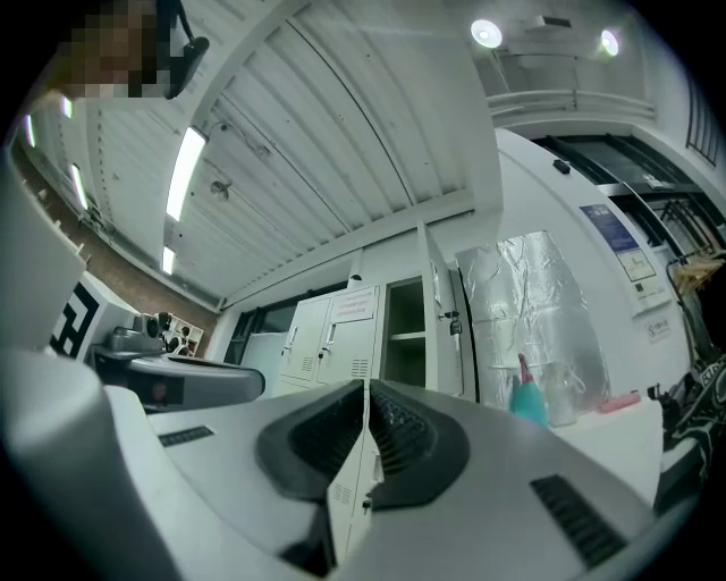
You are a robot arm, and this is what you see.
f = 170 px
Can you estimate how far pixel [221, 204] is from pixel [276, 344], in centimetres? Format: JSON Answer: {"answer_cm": 202}
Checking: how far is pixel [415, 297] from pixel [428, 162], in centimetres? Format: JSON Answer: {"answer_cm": 116}
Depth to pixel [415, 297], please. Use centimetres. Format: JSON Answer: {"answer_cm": 77}
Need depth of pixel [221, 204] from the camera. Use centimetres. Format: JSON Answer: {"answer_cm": 153}
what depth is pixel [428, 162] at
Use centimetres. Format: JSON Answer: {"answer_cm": 114}
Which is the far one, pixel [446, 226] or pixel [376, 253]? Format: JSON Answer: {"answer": "pixel [376, 253]"}
